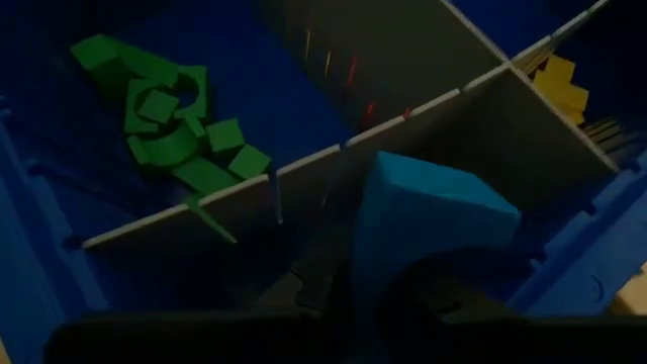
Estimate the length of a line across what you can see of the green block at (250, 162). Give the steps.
Real size ≈ 3.0 cm
Opposite edges: (241, 177), (259, 150)
Size in pixels = √((259 − 241)² + (177 − 150)²) = 32 px
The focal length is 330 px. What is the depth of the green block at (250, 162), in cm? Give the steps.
Distance = focal length × real size ÷ size in pixels = 330 × 3.0 ÷ 32 = 30.9 cm
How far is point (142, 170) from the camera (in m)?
0.28
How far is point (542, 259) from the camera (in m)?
0.12
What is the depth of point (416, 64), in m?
0.22
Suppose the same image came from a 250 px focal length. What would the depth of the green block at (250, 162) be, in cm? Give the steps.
Distance = focal length × real size ÷ size in pixels = 250 × 3.0 ÷ 32 = 23.4 cm
